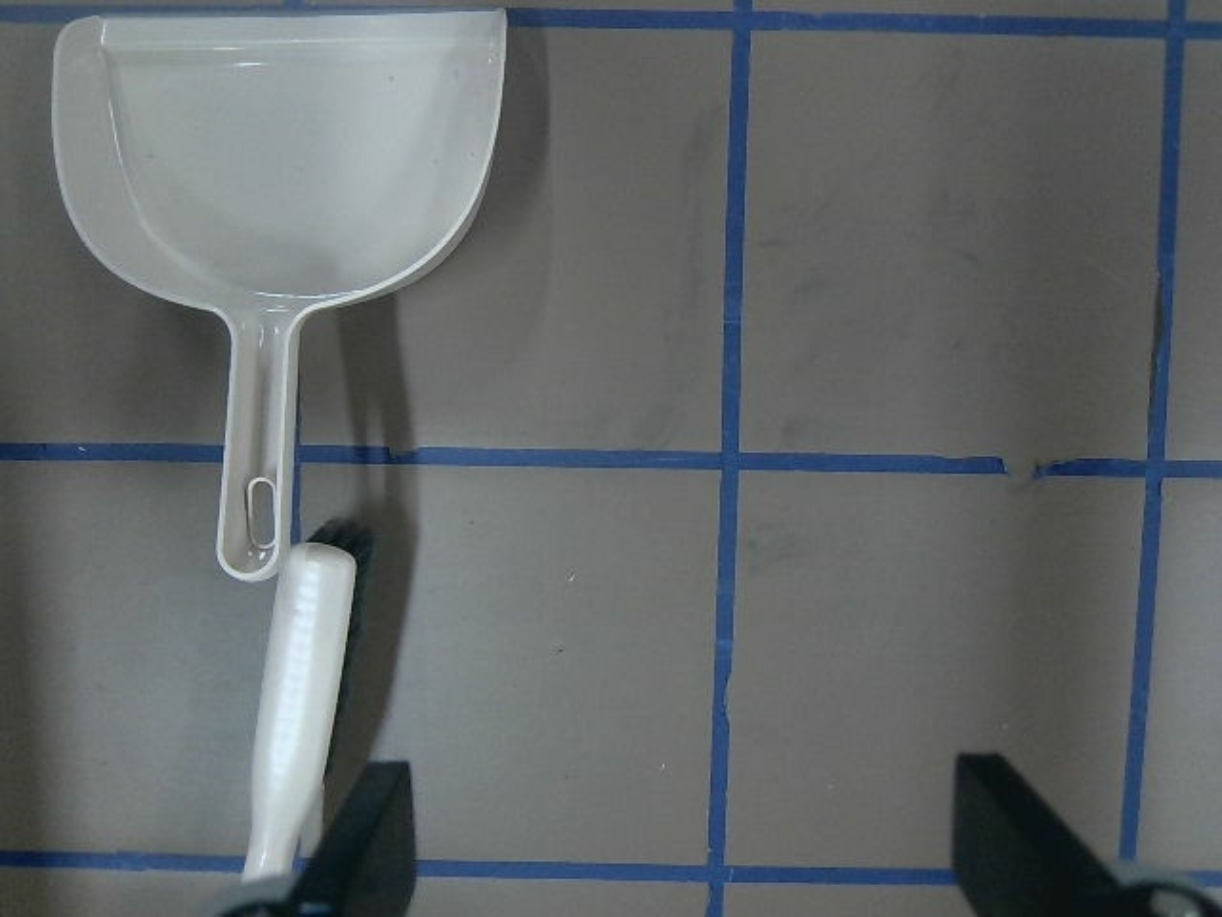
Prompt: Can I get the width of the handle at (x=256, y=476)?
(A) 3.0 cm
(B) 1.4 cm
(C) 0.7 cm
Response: A

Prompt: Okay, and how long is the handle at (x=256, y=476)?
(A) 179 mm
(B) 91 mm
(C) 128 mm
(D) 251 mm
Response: C

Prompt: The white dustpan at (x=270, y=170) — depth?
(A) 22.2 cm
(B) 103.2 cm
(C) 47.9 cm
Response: C

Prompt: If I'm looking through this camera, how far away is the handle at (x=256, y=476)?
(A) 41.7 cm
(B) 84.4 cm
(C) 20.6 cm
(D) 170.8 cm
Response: A

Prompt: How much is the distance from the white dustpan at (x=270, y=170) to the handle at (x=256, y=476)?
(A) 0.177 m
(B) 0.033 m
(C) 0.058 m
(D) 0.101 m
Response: A

